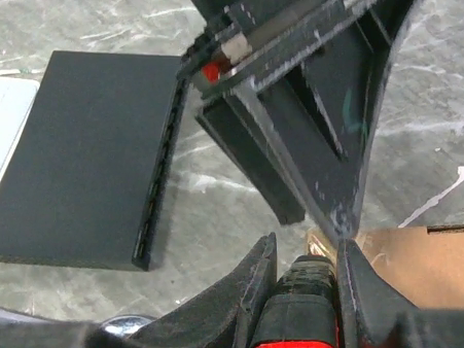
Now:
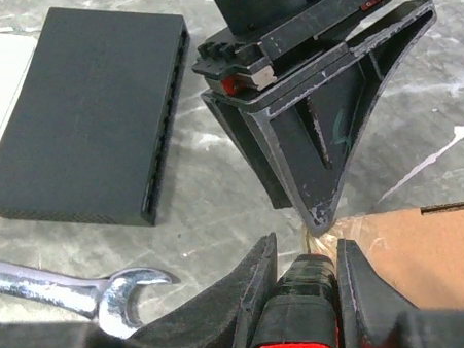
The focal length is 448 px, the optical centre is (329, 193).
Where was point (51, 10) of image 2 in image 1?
[54, 53]
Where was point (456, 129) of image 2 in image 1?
[460, 169]
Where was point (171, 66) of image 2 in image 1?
[169, 107]
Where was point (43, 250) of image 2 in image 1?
[37, 295]
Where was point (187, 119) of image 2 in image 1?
[185, 161]
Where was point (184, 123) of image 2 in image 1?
[181, 164]
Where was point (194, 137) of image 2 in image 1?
[191, 179]
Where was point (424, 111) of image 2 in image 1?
[426, 151]
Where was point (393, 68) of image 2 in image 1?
moved
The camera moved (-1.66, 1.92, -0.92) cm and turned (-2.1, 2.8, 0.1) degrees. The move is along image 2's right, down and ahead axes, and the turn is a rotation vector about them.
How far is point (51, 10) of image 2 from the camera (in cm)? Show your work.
Same point in image 1: (54, 53)
Lens distortion: small
Corrected for the turn = (54, 53) rotated by (2.1, -2.8, -0.1) degrees = (19, 30)
Shift in x = 19 − 51 = -32 px
Pixels from centre = 19 − 329 = -310 px
Depth = (focal length × move right − pixels from centre × move ahead) / shift = (448 × (-1.66) − (-310) × (-0.92)) / (-32) = (-743.68 − 285.2) / (-32) = -1028.88 / (-32) = 32.2 cm
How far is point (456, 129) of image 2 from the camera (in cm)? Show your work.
Same point in image 1: (460, 169)
Lens distortion: small
Corrected for the turn = (460, 169) rotated by (2.1, -2.8, -0.1) degrees = (437, 153)
Shift in y = 153 − 129 = 24 px
Pixels from centre = 153 − 193 = -40 px
Depth = (focal length × move down − pixels from centre × move ahead) / shift = (448 × 1.92 − (-40) × (-0.92)) / 24 = (860.16 − 36.8) / 24 = 823.36 / 24 = 34.3 cm
